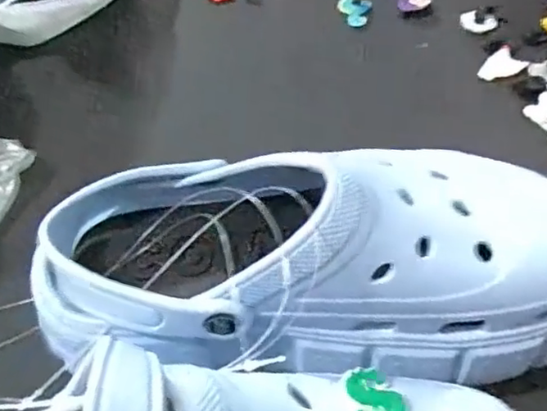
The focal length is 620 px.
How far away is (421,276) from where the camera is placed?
261 millimetres

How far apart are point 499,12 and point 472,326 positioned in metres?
0.317

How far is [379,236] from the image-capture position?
25.1 cm

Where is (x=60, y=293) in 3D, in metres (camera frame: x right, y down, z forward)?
(-0.098, 0.040, 0.277)

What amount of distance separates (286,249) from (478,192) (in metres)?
0.106

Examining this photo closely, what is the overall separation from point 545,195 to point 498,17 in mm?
250

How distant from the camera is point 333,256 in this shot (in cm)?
24.5

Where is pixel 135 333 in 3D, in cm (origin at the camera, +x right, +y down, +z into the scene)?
(-6.0, 5.5, 26.6)

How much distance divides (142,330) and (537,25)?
39.7cm

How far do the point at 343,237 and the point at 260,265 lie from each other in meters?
0.034

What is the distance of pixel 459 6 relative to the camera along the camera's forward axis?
20.12 inches

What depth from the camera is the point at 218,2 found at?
1.709ft

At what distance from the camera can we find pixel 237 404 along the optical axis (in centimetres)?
20.1

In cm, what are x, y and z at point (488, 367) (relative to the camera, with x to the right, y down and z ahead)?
(9.4, 7.2, 29.1)

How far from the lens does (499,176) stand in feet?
1.010

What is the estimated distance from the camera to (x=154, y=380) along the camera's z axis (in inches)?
7.40

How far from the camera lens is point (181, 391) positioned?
0.636 ft
